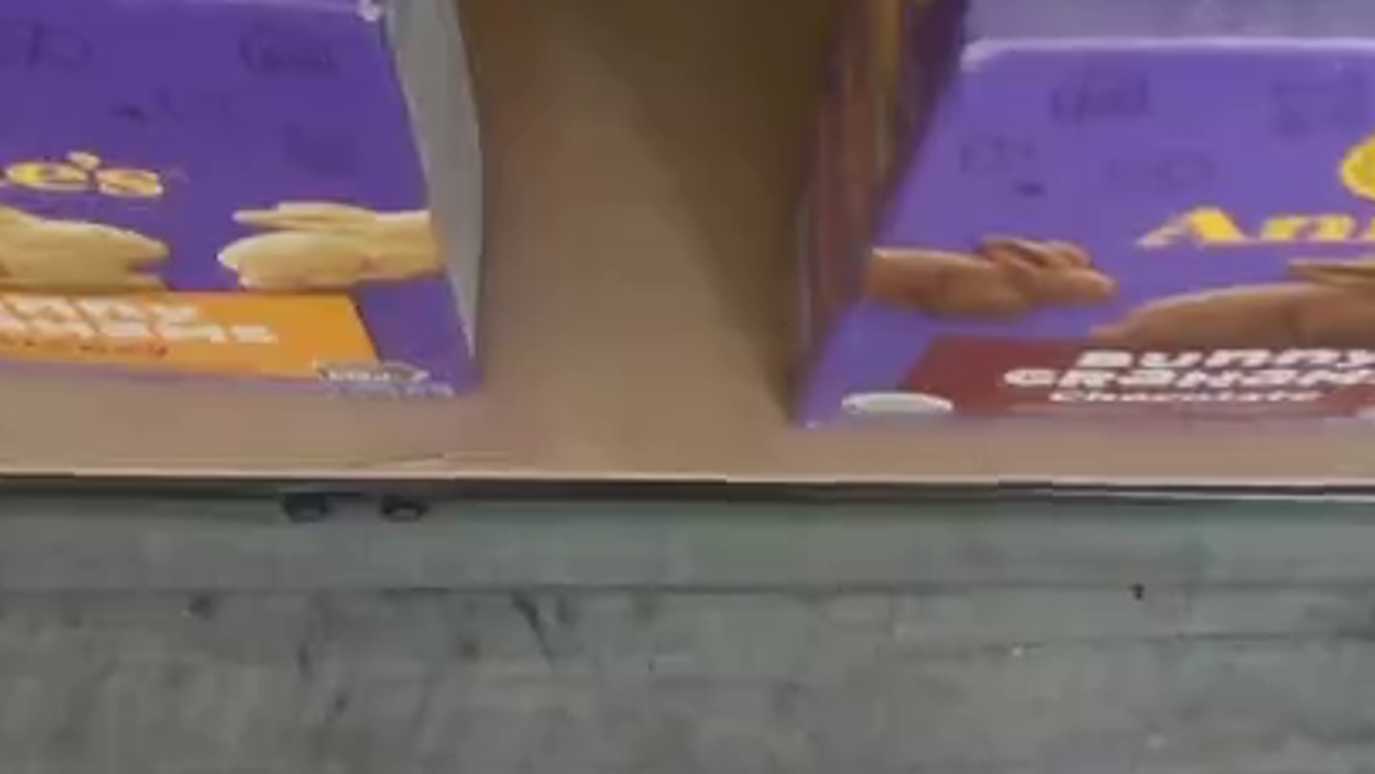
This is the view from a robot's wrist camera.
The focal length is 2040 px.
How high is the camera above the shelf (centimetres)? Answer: 40.7 centimeters
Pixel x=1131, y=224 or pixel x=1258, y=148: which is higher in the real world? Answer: Pixel x=1258, y=148
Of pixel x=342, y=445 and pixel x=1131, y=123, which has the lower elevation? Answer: Pixel x=342, y=445
